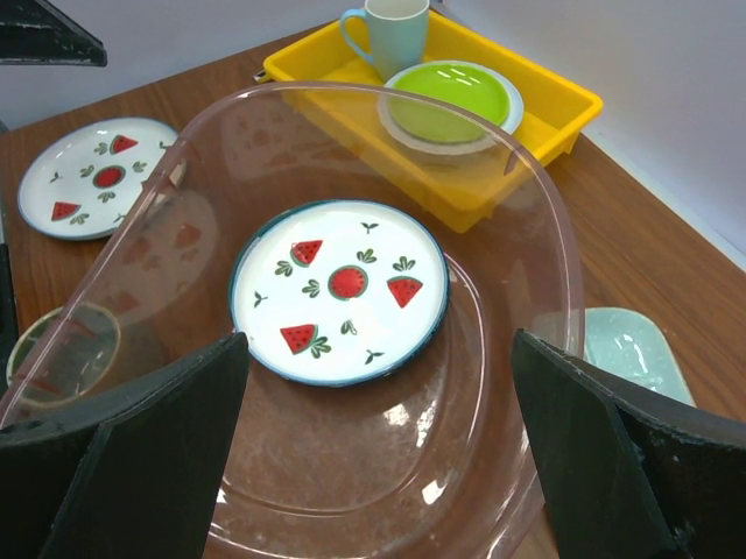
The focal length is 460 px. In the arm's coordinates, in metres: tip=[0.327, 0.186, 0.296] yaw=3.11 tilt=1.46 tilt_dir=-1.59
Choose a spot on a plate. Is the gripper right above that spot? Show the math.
Plate: pixel (340, 284)
Spot straight below the gripper: (393, 491)
Gap right in the image ≈ -0.049 m
Gap up in the image ≈ 0.177 m
Image right, in the arm's axes = (cos(yaw), sin(yaw)) = (cos(3.11), sin(3.11)) = (-1.000, 0.032)
Image up, in the arm's axes = (-sin(yaw), cos(yaw)) = (-0.032, -1.000)
Move = gap right * image right + gap up * image up = -0.049 * (-1.000, 0.032) + 0.177 * (-0.032, -1.000) = (0.043, -0.179) m
Target = tip + move = (0.327, 0.186) + (0.043, -0.179) = (0.370, 0.007) m
Distance to move = sqrt(0.043^2 + (-0.179)^2) = 0.184 m
Lined up (within 0.02 m)? 0.184 >= 0.02, so no
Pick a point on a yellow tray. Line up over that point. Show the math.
Yellow tray: pixel (459, 192)
Spot straight below the gripper: (393, 491)
Gap right in the image ≈ 0.067 m
Gap up in the image ≈ 0.251 m
Image right, in the arm's axes = (cos(yaw), sin(yaw)) = (cos(3.11), sin(3.11)) = (-1.000, 0.032)
Image up, in the arm's axes = (-sin(yaw), cos(yaw)) = (-0.032, -1.000)
Move = gap right * image right + gap up * image up = 0.067 * (-1.000, 0.032) + 0.251 * (-0.032, -1.000) = (-0.075, -0.249) m
Target = tip + move = (0.327, 0.186) + (-0.075, -0.249) = (0.252, -0.063) m
Distance to move = sqrt((-0.075)^2 + (-0.249)^2) = 0.260 m
Lined up to begin with (within 0.02 m)? 0.260 >= 0.02, so no
